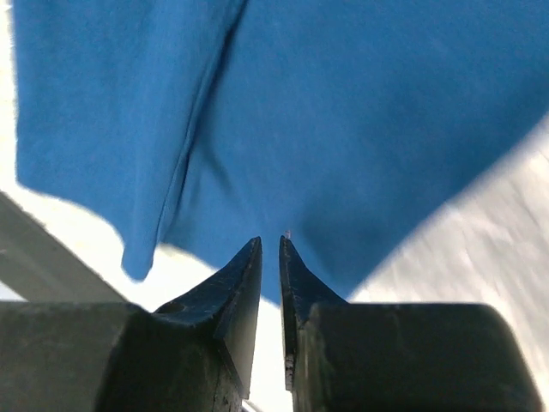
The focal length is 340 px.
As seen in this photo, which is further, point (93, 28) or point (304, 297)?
point (93, 28)

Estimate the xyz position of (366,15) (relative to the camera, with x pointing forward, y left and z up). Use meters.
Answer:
(0.112, -0.029, 0.063)

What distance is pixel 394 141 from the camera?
136mm

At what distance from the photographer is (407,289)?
0.596 ft

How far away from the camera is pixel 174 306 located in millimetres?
76

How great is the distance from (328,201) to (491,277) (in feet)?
0.286

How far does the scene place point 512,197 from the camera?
0.444 ft

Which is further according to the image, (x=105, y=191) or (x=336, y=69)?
(x=105, y=191)

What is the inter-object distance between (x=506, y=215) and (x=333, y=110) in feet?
0.281

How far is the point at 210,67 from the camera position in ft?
0.456

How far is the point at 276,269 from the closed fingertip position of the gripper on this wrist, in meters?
0.051

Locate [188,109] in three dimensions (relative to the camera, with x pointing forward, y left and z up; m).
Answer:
(0.151, 0.042, 0.042)

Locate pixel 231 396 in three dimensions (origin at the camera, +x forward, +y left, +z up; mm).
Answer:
(80, 12, -46)

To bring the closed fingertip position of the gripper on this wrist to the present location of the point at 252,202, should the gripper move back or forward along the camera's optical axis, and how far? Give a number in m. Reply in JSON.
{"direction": "forward", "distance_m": 0.027}

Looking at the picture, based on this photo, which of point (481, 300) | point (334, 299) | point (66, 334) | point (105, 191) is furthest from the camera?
point (105, 191)

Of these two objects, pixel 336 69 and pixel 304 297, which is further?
pixel 336 69

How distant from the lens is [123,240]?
224mm

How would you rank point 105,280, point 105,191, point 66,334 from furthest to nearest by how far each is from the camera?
point 105,280, point 105,191, point 66,334

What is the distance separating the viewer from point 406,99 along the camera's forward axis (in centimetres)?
12.6

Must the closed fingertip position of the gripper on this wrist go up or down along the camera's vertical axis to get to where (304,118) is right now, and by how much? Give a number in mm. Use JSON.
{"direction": "up", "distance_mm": 55}

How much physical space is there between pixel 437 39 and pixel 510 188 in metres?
0.067

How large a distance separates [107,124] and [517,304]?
0.228 m

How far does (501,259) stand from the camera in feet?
0.507

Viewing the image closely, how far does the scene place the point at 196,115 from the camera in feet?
0.508

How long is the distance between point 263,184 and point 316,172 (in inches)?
1.10

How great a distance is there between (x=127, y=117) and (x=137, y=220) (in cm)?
6.4

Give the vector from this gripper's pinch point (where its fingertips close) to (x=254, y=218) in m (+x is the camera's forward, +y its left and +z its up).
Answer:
(0.033, 0.009, 0.011)
